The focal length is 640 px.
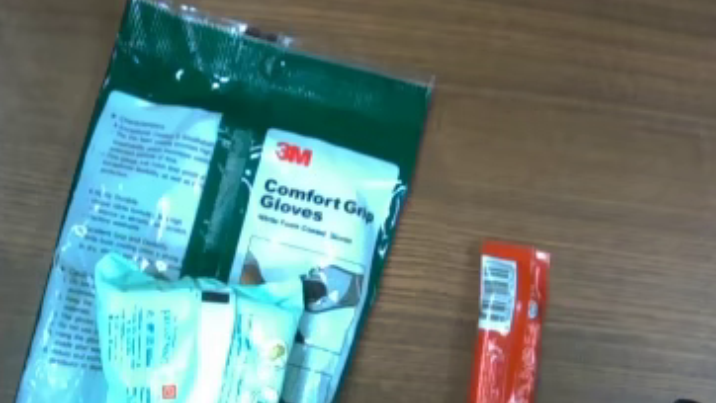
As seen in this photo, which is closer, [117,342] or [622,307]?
[117,342]

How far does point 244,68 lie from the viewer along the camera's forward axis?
28.3 centimetres

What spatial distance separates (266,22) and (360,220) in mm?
102

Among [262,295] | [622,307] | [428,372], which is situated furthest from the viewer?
[622,307]

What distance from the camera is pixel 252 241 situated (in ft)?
0.874

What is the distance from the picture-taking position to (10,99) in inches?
10.63

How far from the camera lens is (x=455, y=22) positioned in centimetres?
31.1

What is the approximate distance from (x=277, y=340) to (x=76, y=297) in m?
0.083

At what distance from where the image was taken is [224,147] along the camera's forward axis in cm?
26.9

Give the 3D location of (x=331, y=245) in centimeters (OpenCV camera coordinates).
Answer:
(-1.1, 1.9, 26.9)

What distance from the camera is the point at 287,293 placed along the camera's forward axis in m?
0.259

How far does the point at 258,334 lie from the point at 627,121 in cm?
20.7

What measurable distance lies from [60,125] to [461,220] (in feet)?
0.601

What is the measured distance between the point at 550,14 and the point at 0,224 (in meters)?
0.271

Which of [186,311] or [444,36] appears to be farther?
[444,36]

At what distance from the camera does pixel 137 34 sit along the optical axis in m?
0.276

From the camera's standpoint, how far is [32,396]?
9.36 inches

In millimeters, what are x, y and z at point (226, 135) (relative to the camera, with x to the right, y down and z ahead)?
(-56, -28, 270)

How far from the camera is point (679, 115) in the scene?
0.325m

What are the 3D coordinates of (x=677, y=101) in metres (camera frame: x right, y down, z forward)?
(0.157, -0.049, 0.326)

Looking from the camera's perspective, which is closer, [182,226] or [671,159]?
[182,226]

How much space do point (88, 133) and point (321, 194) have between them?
10.2 cm

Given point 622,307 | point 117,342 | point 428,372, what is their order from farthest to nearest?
point 622,307
point 428,372
point 117,342
